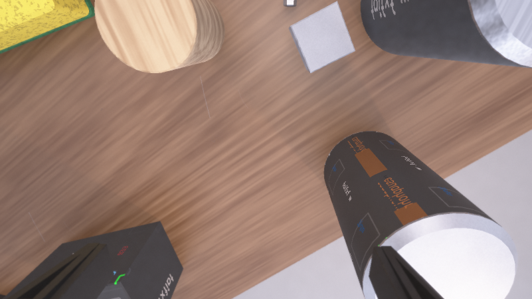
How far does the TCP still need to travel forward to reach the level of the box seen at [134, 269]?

Around 0.088 m to go.

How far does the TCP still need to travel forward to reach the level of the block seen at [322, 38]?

Around 0.110 m to go.

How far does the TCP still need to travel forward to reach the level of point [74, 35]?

Around 0.139 m to go.

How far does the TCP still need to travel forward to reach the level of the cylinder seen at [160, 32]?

Around 0.065 m to go.

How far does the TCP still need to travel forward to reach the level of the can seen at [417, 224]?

Around 0.021 m to go.

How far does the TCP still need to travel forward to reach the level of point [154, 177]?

Around 0.141 m to go.

